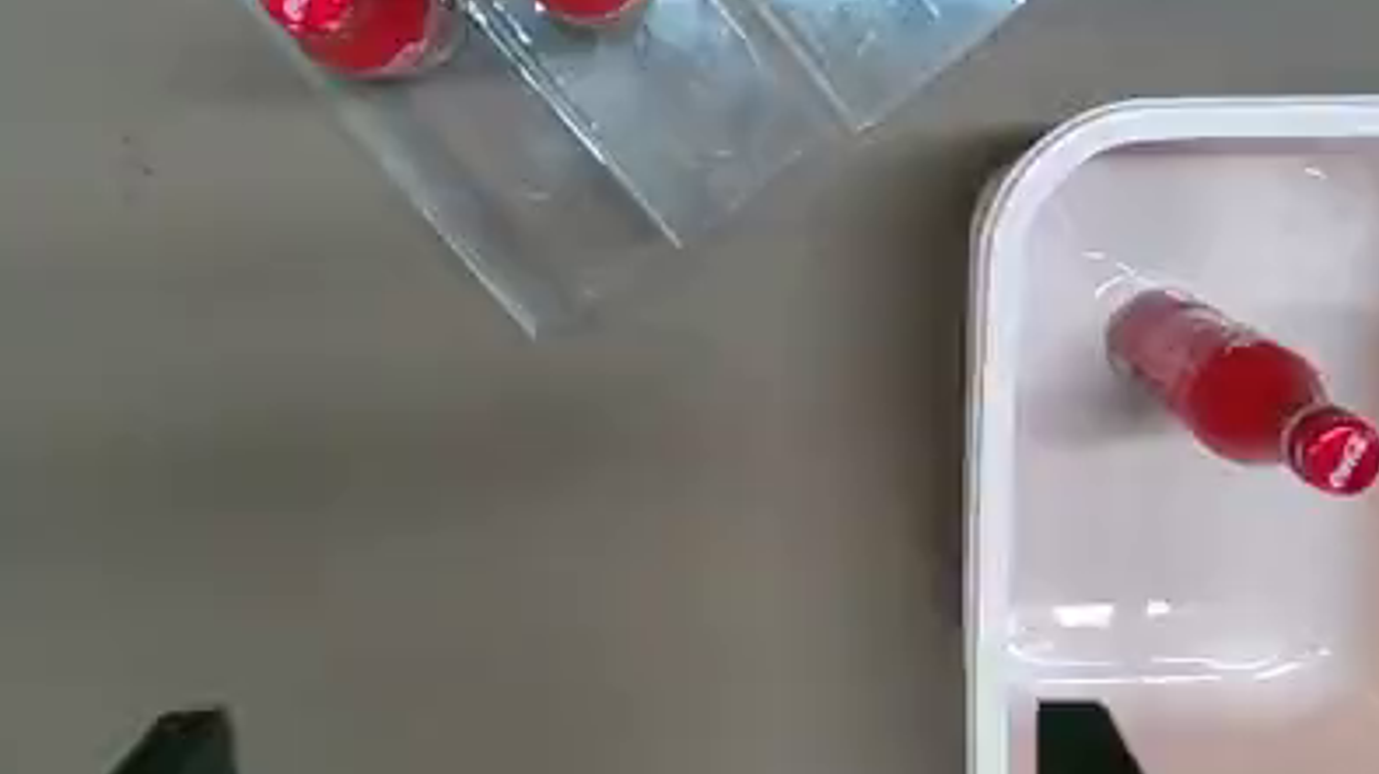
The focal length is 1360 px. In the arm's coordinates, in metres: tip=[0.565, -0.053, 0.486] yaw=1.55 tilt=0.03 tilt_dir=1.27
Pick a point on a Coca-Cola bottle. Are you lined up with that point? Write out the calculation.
Coca-Cola bottle: at (1251, 394)
Where the gripper would land: (678, 233)
Error right in the image: about 0.217 m
Error up in the image: about -0.049 m
Image right, in the arm's axes = (cos(yaw), sin(yaw)) = (cos(1.55), sin(1.55)) = (0.021, 1.000)
Image up, in the arm's axes = (-sin(yaw), cos(yaw)) = (-1.000, 0.021)
Move = error right * image right + error up * image up = 0.217 * (0.021, 1.000) + (-0.049) * (-1.000, 0.021) = (0.054, 0.216) m
Target = tip + move = (0.565, -0.053) + (0.054, 0.216) = (0.619, 0.163) m
Distance to move = sqrt(0.054^2 + 0.216^2) = 0.223 m
Lined up (within 0.02 m)? 0.223 >= 0.02, so no
